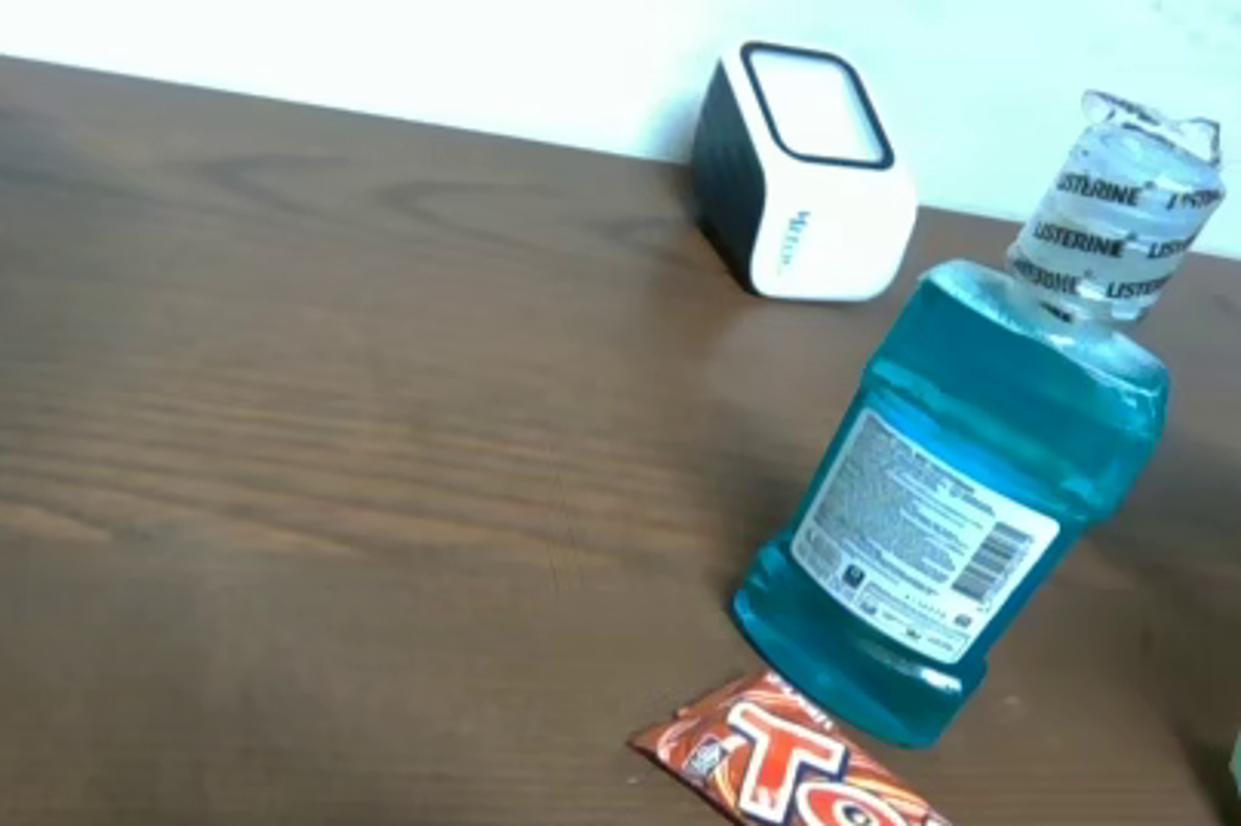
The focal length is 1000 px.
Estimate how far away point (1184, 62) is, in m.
0.606
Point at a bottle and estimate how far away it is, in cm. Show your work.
Pixel: (999, 428)
Edges: (888, 332), (1129, 485)
Apparent size = √((1129 - 888)² + (485 - 332)²) = 285 px
Actual size ≈ 6.8 cm
Depth = focal length · actual size / apparent size = 1000 · 6.8 / 285 = 23.9 cm
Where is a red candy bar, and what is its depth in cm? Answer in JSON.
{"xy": [747, 747], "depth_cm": 27.3}
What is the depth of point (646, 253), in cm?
50.8
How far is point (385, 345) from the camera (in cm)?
39.9
